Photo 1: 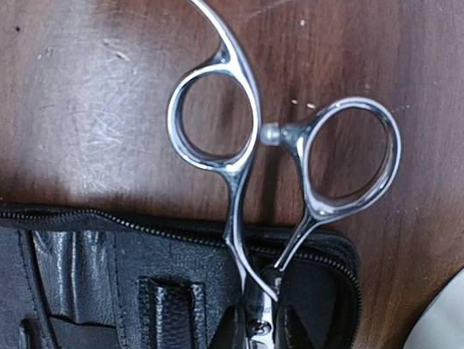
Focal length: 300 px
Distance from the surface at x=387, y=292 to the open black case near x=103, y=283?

11.8 cm

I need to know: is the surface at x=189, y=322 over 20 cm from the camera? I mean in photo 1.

nope

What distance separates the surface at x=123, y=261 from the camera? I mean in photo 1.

9.9 cm

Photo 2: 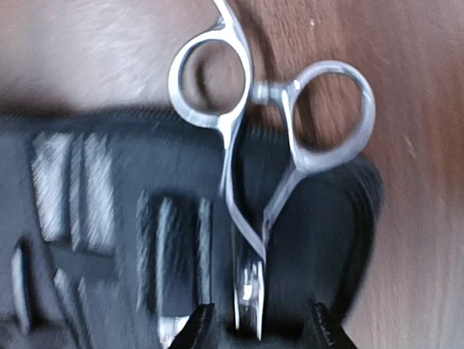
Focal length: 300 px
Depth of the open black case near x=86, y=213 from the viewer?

10.1 cm

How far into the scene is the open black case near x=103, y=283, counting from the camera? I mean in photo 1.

10.0 cm

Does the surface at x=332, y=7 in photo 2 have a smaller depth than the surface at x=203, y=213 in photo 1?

yep

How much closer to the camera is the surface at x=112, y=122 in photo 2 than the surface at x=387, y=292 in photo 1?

2.4 cm

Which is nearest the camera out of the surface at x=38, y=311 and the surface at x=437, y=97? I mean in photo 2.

the surface at x=437, y=97

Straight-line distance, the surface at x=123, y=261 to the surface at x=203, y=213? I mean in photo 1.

3.4 cm

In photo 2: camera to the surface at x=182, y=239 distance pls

10.2 cm

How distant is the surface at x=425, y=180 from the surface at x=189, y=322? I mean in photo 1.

10.7 cm

